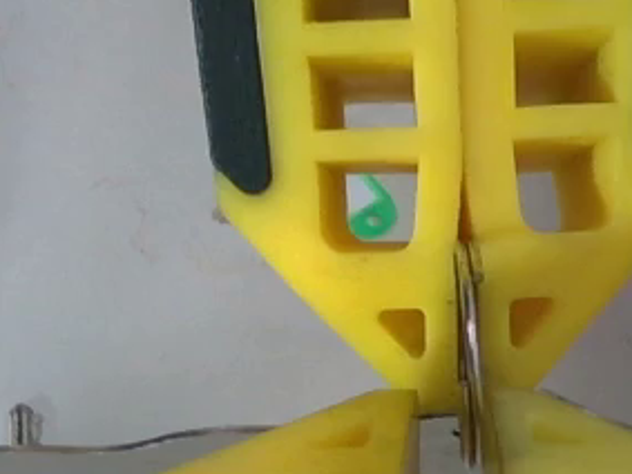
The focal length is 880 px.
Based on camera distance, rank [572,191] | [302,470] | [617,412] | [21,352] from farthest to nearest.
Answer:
[617,412]
[21,352]
[572,191]
[302,470]

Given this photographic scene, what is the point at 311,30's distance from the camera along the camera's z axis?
86 millimetres

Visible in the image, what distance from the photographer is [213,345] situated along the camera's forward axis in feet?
0.931

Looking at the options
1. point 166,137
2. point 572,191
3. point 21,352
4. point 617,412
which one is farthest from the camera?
point 166,137

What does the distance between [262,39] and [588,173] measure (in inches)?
1.49

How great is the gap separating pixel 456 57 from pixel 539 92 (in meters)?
0.017

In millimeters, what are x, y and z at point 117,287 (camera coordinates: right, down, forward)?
(-60, 15, 288)

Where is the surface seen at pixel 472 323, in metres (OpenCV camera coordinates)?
(0.016, 0.009, 0.093)

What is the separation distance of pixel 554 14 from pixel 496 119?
12 millimetres

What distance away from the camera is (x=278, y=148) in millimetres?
90

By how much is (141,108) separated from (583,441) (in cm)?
27.2

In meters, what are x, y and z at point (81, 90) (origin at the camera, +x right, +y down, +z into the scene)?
(-0.084, -0.053, 0.327)

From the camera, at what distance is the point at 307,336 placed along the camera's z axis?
29.1 centimetres

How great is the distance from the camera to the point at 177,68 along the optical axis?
34.2 centimetres

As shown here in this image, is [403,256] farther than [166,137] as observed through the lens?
No

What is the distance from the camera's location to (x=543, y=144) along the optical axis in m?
0.089

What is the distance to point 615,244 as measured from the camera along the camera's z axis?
0.091 m

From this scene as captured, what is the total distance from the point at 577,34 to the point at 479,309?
0.030 meters

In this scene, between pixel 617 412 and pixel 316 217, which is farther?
pixel 617 412

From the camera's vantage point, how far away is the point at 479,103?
8.7cm

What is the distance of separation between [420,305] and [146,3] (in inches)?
11.52

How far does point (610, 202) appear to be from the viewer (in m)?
0.090

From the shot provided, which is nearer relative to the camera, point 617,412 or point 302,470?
point 302,470
